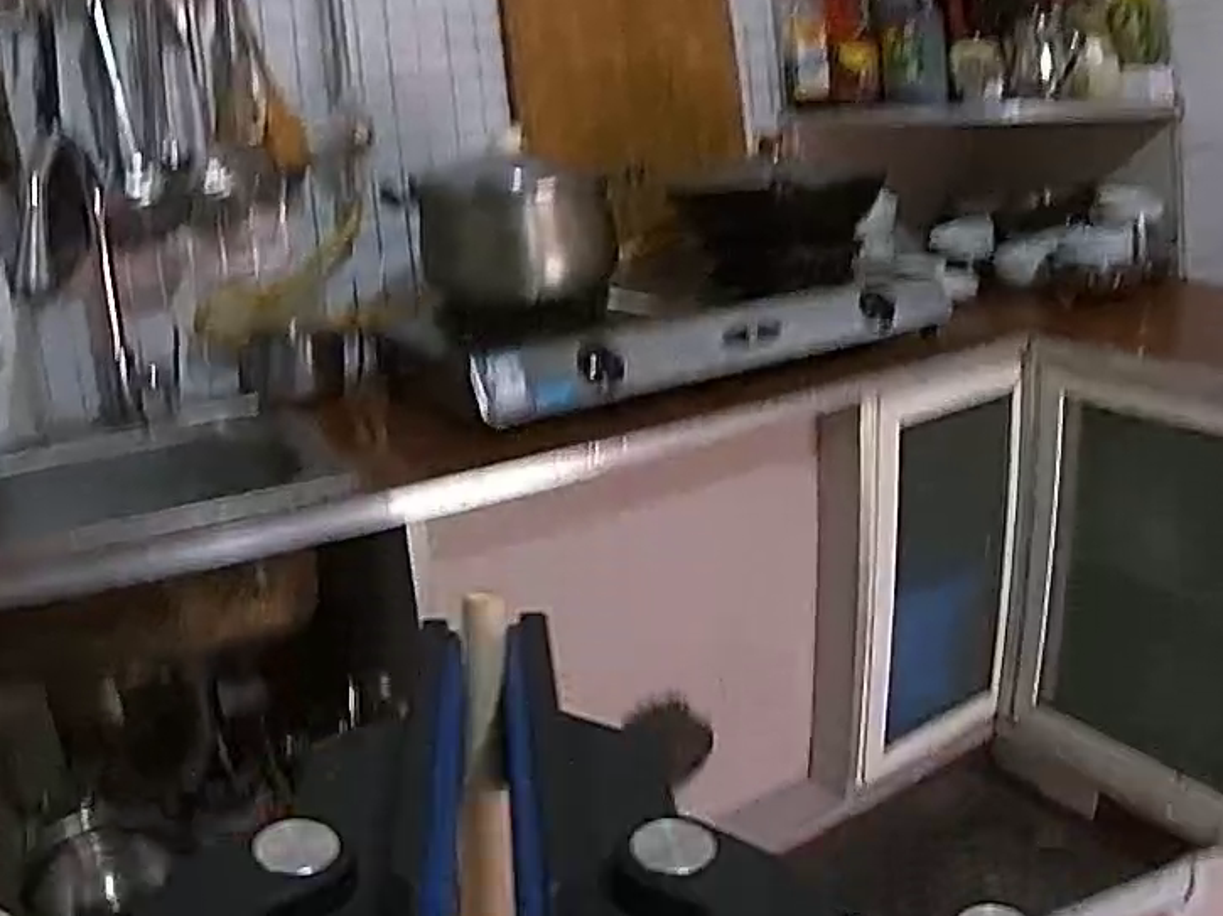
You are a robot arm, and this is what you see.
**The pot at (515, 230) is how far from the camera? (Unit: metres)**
About 1.185 m.

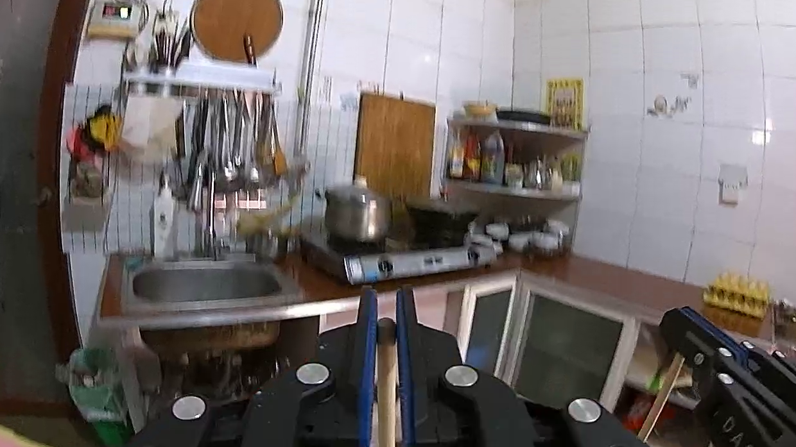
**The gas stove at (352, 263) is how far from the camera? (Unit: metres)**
About 1.193 m.

